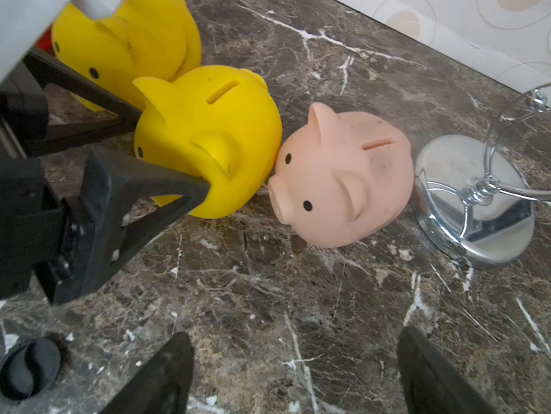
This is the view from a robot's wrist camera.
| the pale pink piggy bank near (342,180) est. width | 10 centimetres |
